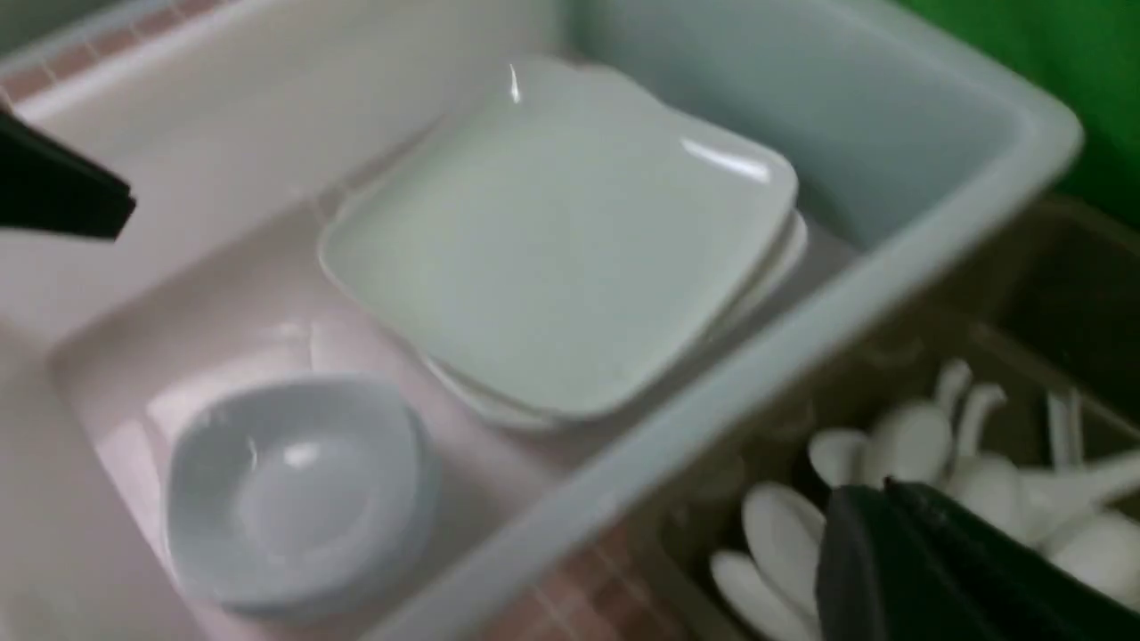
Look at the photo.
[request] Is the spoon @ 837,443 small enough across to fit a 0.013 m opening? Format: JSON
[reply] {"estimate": false}
